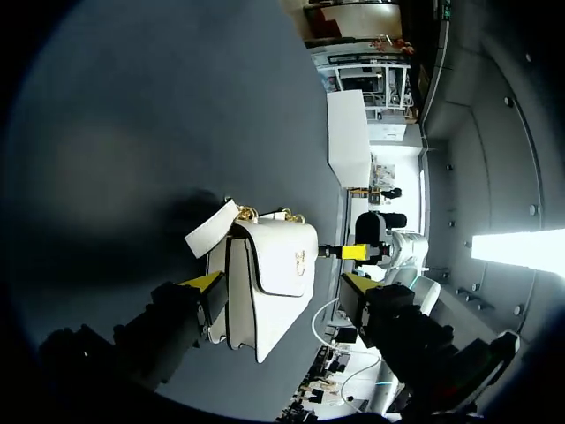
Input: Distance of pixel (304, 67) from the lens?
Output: I'd estimate 0.408 m.
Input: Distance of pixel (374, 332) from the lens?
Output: I'd estimate 0.062 m.
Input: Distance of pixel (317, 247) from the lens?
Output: I'd estimate 0.323 m.
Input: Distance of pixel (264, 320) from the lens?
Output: I'd estimate 0.155 m.
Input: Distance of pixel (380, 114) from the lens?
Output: I'd estimate 3.628 m.
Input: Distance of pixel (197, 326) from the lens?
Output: I'd estimate 0.066 m.
